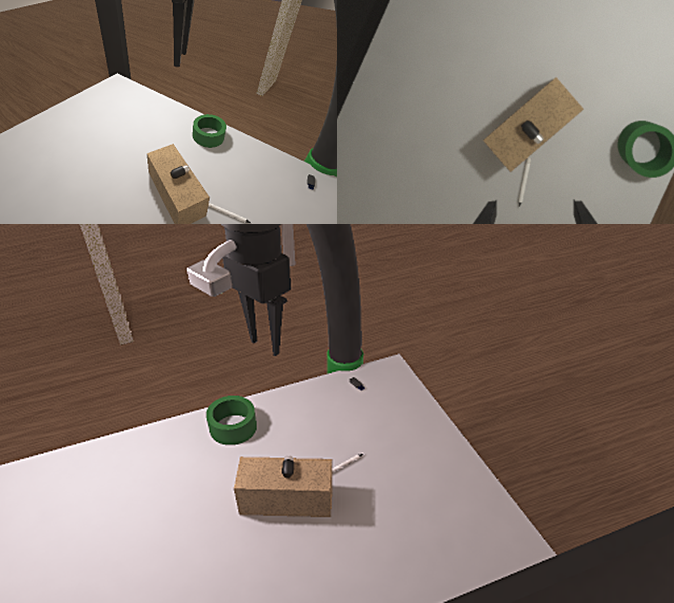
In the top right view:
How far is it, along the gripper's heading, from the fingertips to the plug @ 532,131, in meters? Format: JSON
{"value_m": 0.262}
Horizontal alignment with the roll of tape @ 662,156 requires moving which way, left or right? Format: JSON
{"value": "right"}
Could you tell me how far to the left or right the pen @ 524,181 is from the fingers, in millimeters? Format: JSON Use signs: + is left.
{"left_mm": 22}
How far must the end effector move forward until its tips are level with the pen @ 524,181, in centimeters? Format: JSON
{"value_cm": 35.3}
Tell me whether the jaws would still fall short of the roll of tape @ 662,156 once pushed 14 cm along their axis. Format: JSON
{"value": true}
